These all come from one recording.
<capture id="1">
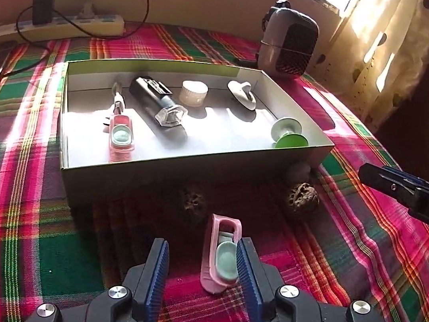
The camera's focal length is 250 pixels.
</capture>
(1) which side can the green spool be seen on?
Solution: right
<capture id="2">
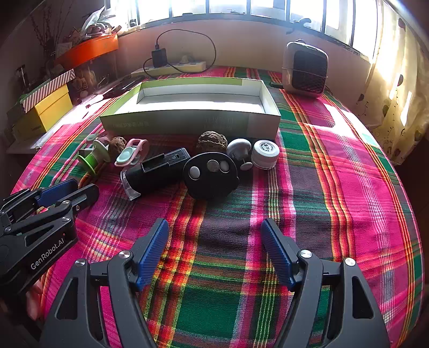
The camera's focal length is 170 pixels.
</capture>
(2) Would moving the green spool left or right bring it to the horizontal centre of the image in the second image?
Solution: right
